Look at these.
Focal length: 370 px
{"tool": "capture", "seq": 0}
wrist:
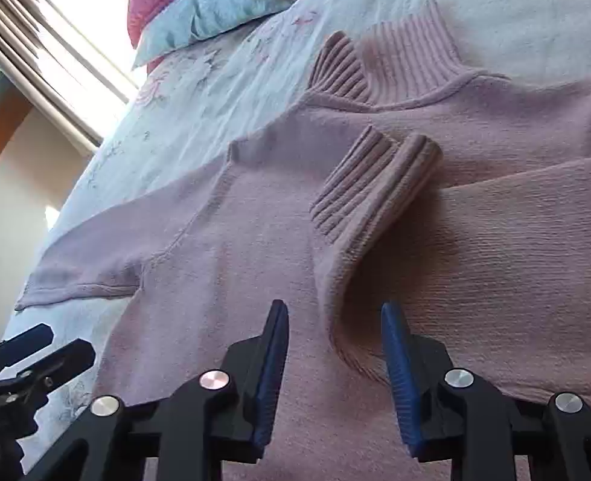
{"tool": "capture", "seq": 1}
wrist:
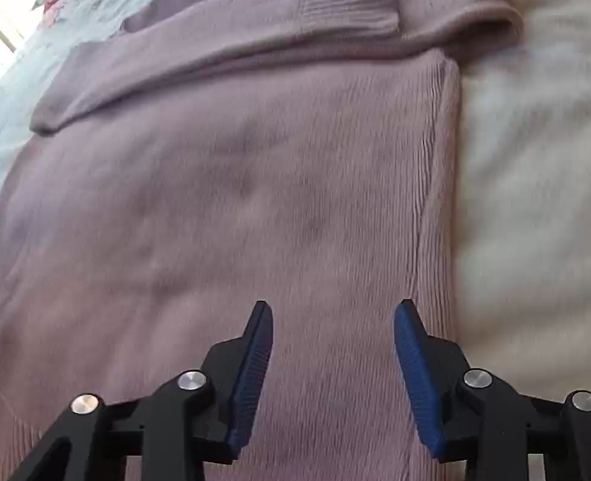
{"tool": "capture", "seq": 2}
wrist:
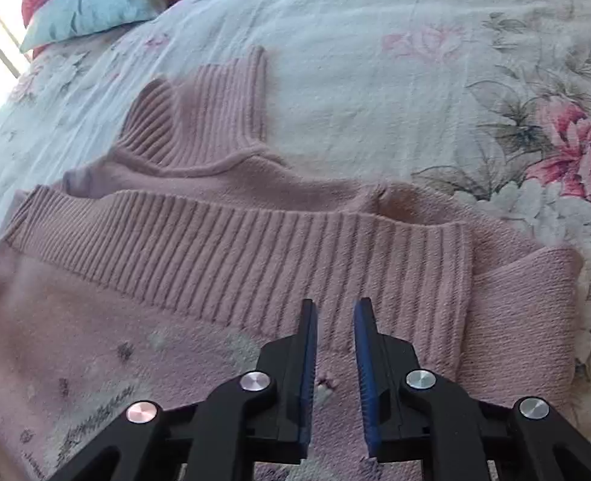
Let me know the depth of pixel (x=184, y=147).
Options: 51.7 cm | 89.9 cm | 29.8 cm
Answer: 29.8 cm
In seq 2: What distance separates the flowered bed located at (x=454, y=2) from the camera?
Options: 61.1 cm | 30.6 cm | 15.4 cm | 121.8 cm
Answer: 30.6 cm
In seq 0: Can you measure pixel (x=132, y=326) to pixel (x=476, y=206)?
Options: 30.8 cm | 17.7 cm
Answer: 30.8 cm
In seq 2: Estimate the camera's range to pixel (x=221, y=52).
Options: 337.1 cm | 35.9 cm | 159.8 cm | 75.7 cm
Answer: 35.9 cm
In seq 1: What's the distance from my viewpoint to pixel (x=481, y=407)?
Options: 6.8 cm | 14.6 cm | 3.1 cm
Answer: 6.8 cm
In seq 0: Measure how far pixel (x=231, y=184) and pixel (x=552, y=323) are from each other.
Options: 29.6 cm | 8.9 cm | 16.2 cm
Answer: 29.6 cm
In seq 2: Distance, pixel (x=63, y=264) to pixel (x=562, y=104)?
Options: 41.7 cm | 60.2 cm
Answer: 41.7 cm
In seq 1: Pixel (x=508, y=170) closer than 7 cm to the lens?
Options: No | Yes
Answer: No
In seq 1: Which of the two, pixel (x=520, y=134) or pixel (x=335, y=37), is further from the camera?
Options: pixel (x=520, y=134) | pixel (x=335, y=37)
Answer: pixel (x=335, y=37)
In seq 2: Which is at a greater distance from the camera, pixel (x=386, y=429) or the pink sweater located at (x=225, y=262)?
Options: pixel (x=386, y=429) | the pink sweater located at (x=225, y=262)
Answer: the pink sweater located at (x=225, y=262)
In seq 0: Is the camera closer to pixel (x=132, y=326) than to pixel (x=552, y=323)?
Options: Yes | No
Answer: No
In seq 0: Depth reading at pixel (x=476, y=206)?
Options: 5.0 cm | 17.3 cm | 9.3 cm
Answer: 17.3 cm
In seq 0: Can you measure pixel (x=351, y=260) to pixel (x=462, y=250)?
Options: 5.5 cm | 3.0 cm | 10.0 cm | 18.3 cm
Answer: 5.5 cm
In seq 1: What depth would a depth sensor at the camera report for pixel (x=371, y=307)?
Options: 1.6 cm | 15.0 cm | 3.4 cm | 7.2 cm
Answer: 15.0 cm
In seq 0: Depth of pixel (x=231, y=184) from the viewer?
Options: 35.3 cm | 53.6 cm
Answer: 35.3 cm
